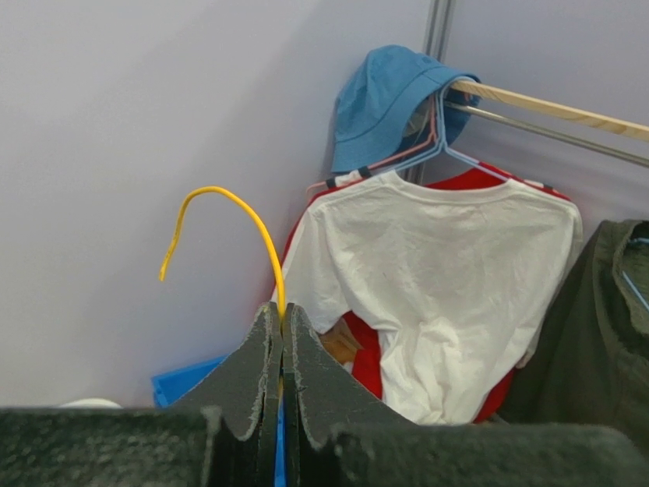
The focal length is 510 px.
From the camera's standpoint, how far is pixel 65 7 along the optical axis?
1.839 ft

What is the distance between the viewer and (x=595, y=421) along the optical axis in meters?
0.736

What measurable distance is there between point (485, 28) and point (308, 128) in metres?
0.335

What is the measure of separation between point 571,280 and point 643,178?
0.168 meters

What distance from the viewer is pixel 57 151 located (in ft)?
2.029

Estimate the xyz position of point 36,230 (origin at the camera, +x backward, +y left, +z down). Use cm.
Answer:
(-64.3, 38.4, -1.8)

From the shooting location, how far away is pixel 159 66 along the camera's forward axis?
0.655 metres

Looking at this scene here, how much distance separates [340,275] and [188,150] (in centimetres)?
33.2

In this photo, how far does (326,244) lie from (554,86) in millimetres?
424

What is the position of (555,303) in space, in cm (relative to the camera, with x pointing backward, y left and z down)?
(-80.3, -35.3, 9.3)

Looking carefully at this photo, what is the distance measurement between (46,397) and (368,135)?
661 mm

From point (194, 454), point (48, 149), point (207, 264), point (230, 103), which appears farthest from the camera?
point (207, 264)

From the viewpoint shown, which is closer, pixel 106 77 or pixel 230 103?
pixel 106 77

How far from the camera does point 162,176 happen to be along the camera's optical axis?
2.377ft

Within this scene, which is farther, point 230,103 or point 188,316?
point 188,316

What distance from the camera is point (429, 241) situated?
0.839m

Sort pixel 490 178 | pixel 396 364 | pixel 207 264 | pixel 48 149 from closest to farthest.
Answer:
1. pixel 48 149
2. pixel 490 178
3. pixel 207 264
4. pixel 396 364

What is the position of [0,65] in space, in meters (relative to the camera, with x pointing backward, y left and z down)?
(-0.543, 0.365, -0.201)

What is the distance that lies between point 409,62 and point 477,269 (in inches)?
13.76

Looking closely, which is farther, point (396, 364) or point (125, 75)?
point (396, 364)

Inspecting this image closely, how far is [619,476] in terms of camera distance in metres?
0.032

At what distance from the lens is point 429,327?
3.067 feet

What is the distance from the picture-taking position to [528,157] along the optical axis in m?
0.839
